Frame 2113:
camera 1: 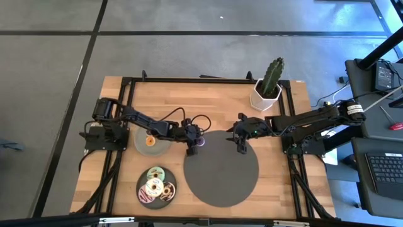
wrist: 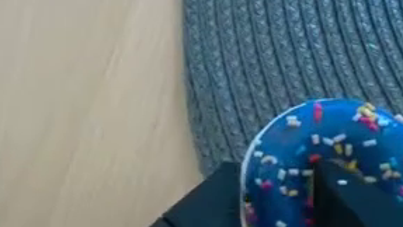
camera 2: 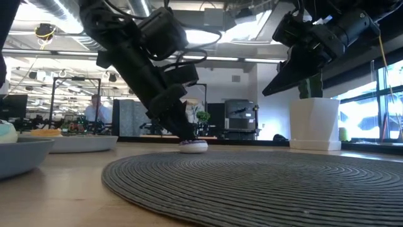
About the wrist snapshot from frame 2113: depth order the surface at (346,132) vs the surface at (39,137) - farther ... surface at (39,137)
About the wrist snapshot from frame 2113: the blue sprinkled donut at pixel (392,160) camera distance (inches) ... 4.2
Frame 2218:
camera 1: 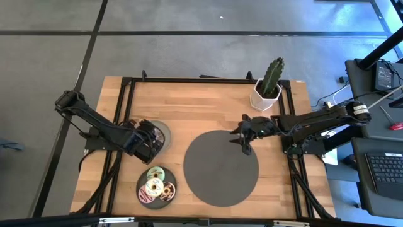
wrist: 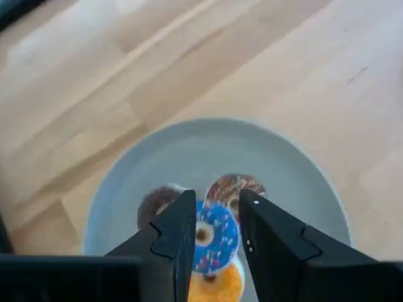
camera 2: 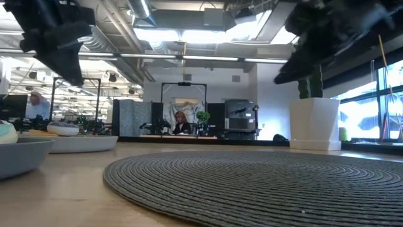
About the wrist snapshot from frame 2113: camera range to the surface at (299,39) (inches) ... 5.6
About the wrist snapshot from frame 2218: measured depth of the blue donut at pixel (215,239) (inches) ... 7.1
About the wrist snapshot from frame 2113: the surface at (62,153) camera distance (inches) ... 5.5
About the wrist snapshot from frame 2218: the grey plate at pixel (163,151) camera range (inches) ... 9.1
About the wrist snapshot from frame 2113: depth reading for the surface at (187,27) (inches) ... 5.9
